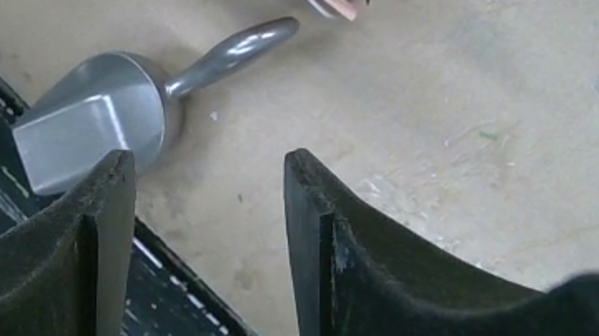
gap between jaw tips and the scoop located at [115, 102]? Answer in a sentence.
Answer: I'd put it at 288 mm.
